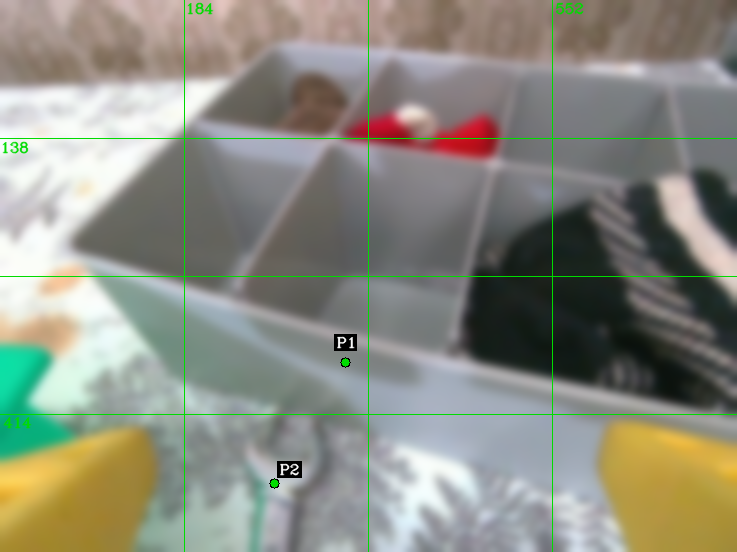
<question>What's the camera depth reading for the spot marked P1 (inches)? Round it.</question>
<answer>5</answer>
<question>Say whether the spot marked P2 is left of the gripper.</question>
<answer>Yes</answer>
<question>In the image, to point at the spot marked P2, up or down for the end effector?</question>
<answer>down</answer>
